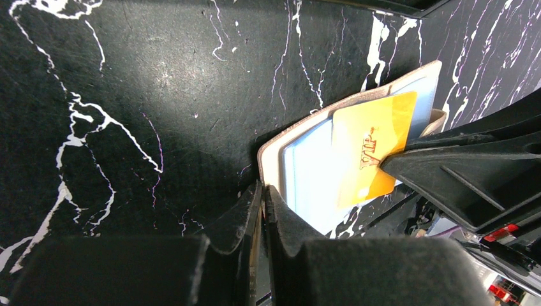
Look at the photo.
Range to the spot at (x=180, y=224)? 12.9 cm
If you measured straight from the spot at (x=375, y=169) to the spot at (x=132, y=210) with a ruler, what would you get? 15.3 cm
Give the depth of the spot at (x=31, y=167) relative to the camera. 8.3 cm
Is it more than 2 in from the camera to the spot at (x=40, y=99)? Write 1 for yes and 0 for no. 1
